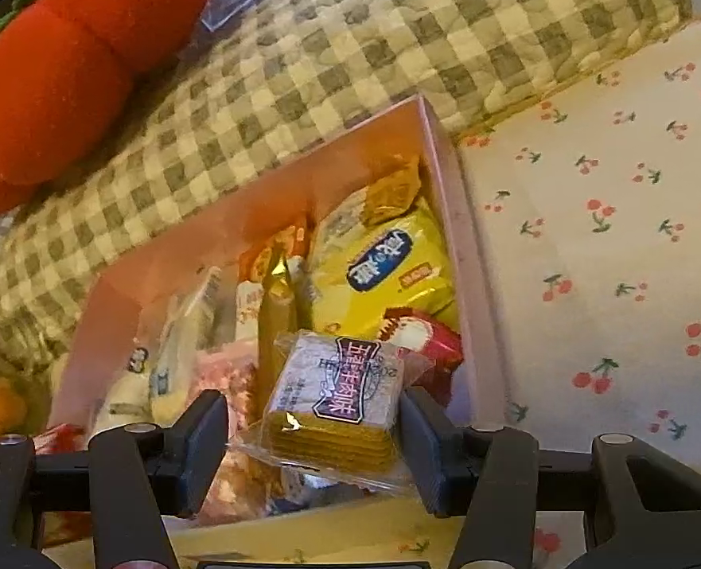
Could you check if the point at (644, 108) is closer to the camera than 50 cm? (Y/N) Y
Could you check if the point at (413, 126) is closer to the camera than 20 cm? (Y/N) N
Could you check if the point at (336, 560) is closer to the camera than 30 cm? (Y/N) Y
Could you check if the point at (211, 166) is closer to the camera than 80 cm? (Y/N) Y
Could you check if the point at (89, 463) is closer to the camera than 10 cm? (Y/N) Y
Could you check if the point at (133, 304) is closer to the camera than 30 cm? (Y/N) N
